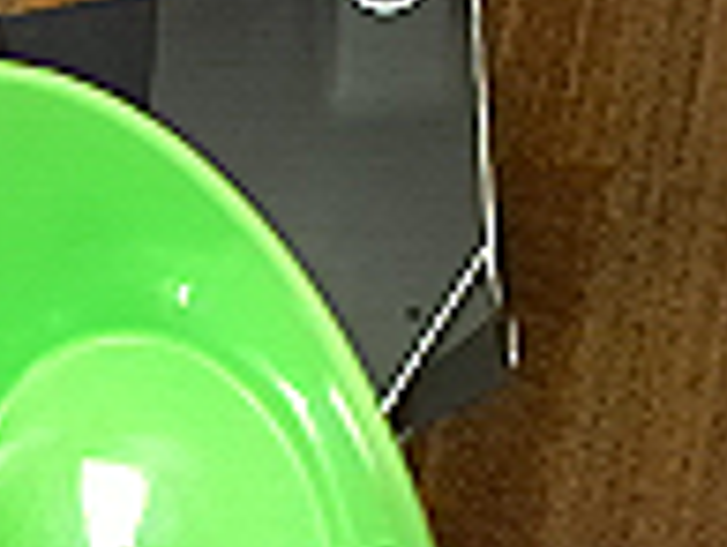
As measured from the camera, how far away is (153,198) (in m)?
0.140

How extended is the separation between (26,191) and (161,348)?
50 millimetres

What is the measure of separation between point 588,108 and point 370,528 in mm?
655

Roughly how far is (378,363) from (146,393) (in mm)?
249

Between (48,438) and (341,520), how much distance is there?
0.085m

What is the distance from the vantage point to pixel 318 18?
17.51 inches

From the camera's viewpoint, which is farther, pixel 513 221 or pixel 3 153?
pixel 513 221

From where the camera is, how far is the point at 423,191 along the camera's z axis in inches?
16.92

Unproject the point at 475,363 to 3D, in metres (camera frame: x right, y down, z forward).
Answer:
(0.067, 0.056, 0.431)

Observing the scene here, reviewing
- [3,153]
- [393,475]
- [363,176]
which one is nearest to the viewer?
[393,475]

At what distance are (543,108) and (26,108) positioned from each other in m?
0.637

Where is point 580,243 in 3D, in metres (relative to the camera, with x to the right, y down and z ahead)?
(0.202, -0.028, 0.689)

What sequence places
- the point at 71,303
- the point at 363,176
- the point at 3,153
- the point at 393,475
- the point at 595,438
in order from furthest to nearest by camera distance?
the point at 595,438 → the point at 363,176 → the point at 71,303 → the point at 3,153 → the point at 393,475

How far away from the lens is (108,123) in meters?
0.130

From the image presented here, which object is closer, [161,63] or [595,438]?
[161,63]

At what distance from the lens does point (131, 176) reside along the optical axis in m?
0.138

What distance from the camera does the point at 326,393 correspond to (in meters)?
0.126

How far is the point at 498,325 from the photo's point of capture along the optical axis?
0.427 meters

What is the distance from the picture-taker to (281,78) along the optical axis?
0.443m

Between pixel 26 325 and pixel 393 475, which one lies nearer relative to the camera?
pixel 393 475

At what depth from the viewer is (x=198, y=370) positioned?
0.526 feet

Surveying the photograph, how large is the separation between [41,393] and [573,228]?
0.596 metres

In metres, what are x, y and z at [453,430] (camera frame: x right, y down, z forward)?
(0.085, 0.155, 0.680)
